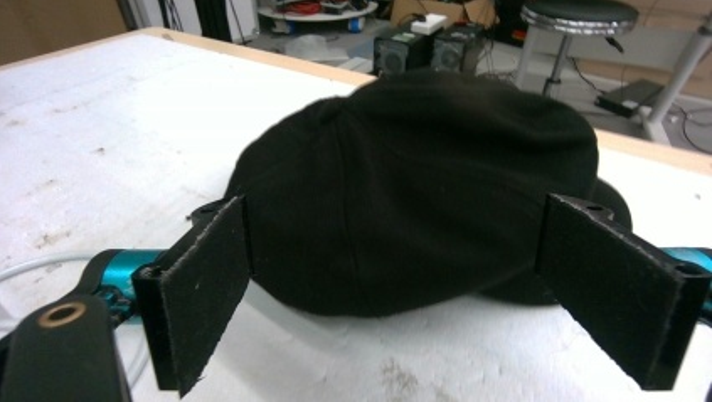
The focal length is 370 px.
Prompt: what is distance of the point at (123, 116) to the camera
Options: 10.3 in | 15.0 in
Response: 15.0 in

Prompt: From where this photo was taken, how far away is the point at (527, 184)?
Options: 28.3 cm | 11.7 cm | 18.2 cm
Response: 18.2 cm

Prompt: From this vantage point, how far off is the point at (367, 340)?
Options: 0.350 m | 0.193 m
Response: 0.193 m

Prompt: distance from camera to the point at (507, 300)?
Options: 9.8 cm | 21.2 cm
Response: 21.2 cm

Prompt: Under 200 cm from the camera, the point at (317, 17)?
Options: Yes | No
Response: No

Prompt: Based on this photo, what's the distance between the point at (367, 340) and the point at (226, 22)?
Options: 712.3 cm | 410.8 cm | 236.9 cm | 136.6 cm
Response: 136.6 cm

